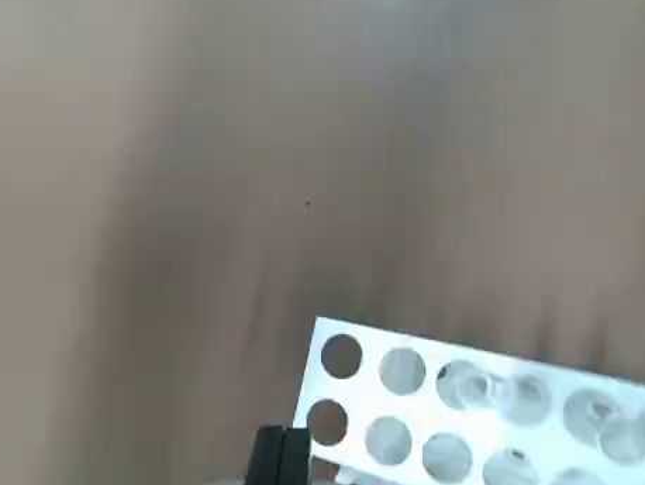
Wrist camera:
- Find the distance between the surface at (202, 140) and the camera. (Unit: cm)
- 46.1 centimetres
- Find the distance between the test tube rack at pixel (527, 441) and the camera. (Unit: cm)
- 23.5 centimetres
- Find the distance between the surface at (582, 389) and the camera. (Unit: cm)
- 23.3 centimetres
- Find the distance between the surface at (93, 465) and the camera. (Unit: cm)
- 43.3 centimetres
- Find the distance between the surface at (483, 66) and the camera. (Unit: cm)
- 38.0 centimetres
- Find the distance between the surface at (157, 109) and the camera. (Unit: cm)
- 48.8 centimetres
